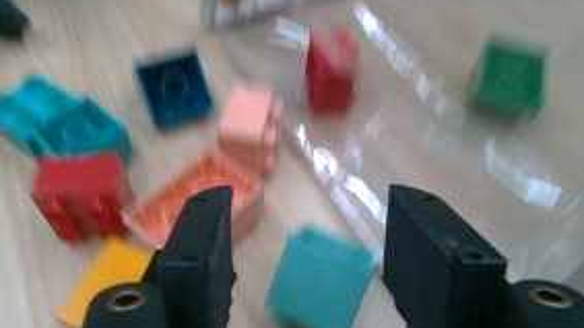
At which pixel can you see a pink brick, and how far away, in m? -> 248,126, 0.191 m
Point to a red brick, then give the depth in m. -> 81,192, 0.168 m
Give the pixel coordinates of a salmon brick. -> 164,207
